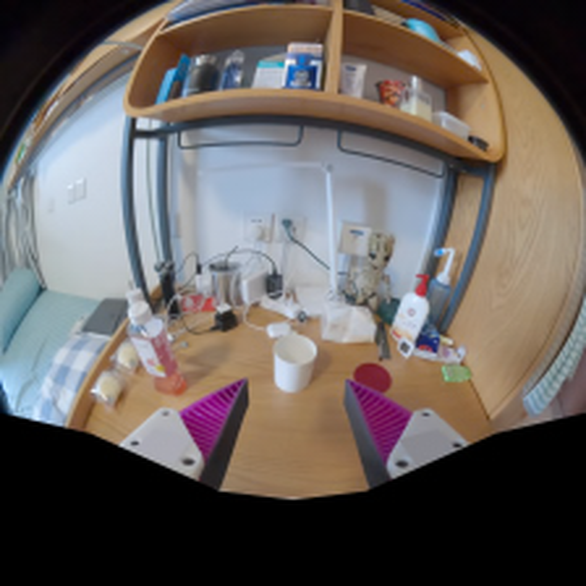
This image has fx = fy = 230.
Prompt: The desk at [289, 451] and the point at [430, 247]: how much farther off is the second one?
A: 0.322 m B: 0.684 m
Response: A

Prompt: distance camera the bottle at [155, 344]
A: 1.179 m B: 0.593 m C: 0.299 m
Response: C

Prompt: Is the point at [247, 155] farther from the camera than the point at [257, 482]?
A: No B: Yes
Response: B

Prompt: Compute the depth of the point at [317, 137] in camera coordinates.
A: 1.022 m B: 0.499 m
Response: B

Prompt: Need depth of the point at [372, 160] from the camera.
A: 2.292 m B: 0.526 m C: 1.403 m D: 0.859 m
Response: B

